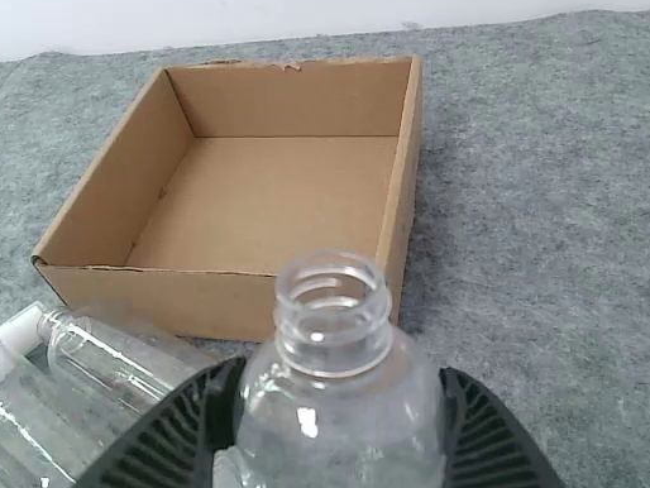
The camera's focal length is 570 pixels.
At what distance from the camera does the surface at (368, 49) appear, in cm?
49.6 cm
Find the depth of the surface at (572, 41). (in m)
0.442 m
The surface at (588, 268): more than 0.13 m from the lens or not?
yes
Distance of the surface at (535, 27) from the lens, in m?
0.460 m
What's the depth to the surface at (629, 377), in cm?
26.3 cm
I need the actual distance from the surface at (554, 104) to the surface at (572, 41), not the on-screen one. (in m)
0.074 m
